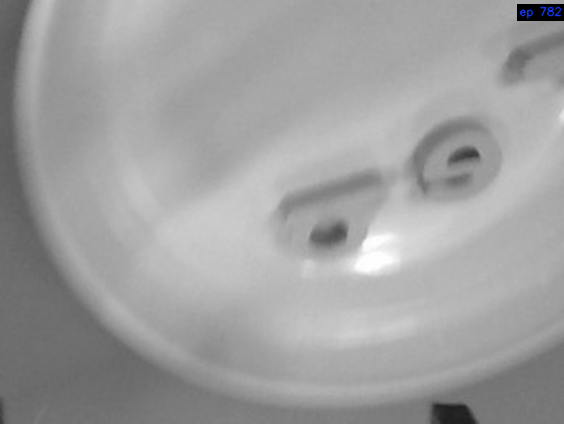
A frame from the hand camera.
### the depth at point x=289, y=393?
24.0cm

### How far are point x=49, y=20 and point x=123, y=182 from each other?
5.7cm

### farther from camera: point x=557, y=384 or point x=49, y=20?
Point x=557, y=384

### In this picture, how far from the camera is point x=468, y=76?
21.3cm

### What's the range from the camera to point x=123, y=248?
21.0cm

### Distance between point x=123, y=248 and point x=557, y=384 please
19.6cm

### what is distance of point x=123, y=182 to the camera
20.6cm

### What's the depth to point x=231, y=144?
21.1cm

